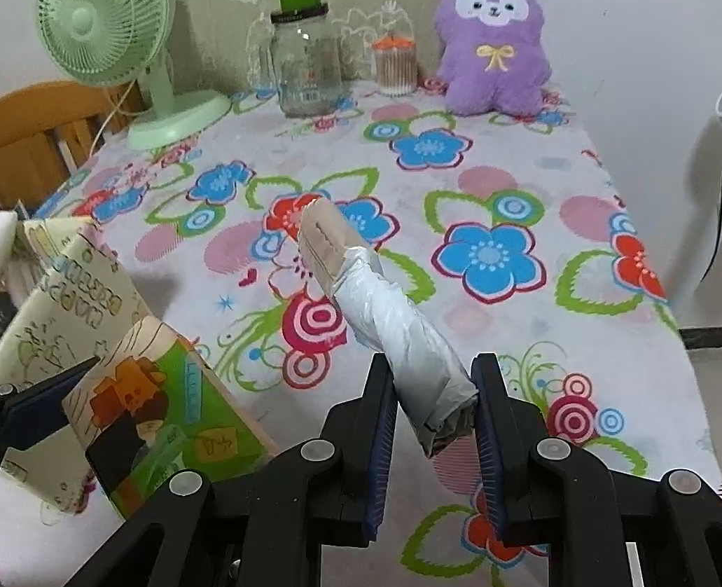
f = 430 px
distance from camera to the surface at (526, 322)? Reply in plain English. Roughly 0.253 m.
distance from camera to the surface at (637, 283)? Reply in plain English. Roughly 0.259 m.
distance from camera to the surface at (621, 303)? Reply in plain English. Roughly 0.249 m.
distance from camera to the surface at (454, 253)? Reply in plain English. Roughly 0.307 m.
